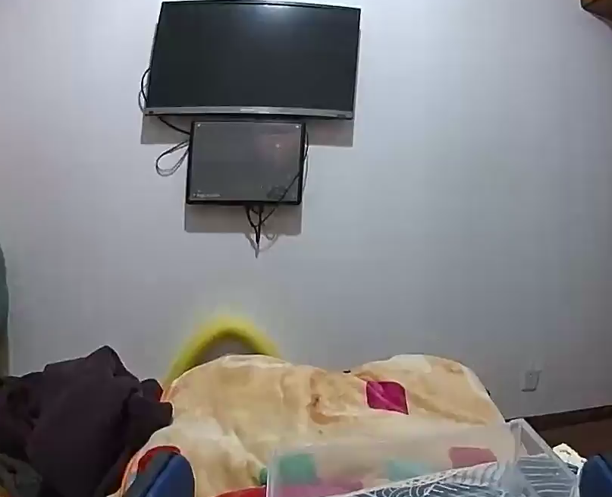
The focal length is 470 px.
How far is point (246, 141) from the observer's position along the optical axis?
152.6 centimetres

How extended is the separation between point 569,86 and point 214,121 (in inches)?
57.96

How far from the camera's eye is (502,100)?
169.1 centimetres

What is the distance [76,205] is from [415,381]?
1.31m

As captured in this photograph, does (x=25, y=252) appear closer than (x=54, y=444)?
No

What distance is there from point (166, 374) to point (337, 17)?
1.41m

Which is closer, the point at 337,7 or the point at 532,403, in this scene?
the point at 337,7

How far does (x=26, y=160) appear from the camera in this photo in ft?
4.93

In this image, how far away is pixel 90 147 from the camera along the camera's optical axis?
1534 millimetres

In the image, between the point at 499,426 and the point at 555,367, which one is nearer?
the point at 499,426

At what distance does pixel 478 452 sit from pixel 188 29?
1.57 metres

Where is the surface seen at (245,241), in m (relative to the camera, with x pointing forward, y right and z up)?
(1.620, -0.212, 0.027)

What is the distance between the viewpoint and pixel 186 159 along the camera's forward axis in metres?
1.58

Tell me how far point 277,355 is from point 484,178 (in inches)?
40.42

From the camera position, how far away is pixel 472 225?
1.71 m

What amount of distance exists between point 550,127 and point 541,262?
0.58 m

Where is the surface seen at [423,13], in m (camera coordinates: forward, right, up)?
(1.636, 0.415, 0.944)

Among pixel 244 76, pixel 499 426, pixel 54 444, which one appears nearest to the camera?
pixel 499 426

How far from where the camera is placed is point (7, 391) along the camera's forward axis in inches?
31.27

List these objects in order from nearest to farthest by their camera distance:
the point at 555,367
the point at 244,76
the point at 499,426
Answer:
1. the point at 499,426
2. the point at 244,76
3. the point at 555,367

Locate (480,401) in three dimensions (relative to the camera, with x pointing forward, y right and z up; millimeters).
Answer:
(889, 362, -318)

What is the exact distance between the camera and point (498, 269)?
1.73 m

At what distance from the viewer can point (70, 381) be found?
773mm
